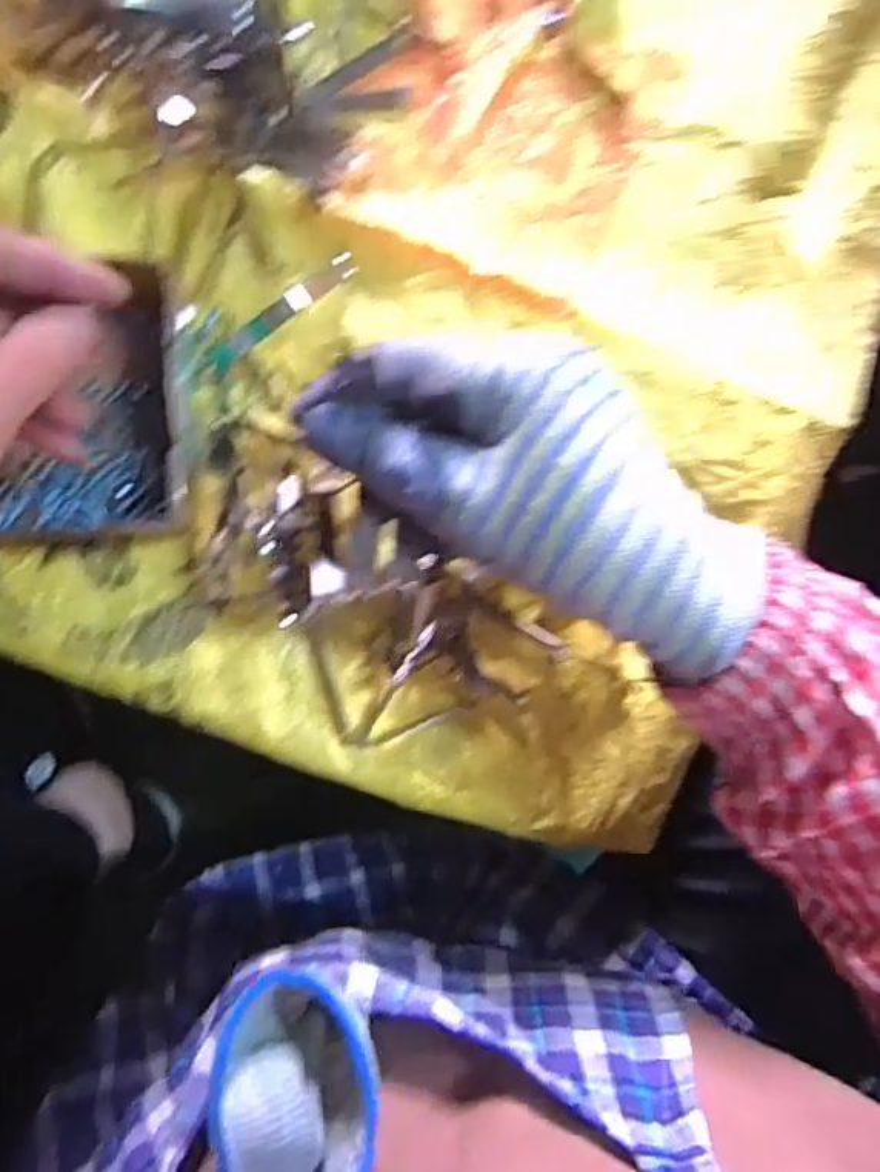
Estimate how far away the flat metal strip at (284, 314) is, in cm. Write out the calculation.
Edges: (213, 365), (352, 257)
Real size ≈ 7.5 cm
Size in pixels = √((352 - 213)² + (365 - 257)²) = 176 px
Focal length ≈ 870 px
Distance from the camera = focal length · real size / size in pixels = 870 · 7.5 / 176 = 37.1 cm
